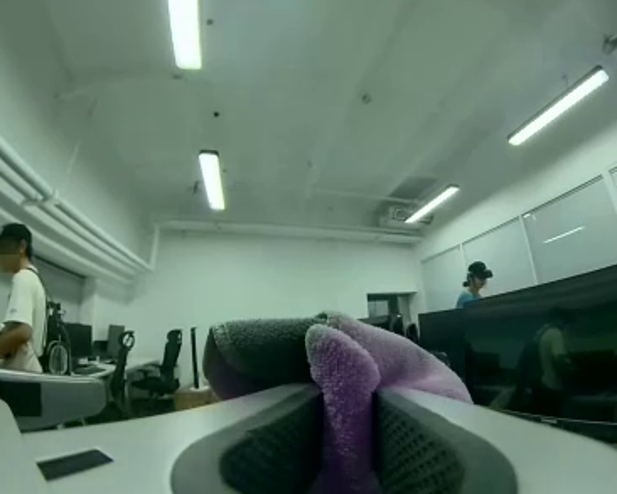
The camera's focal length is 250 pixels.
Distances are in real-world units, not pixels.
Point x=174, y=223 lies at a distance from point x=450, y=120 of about 4.71 meters.
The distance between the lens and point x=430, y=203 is 3.68 meters.
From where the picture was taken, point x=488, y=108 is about 2.63 meters away.
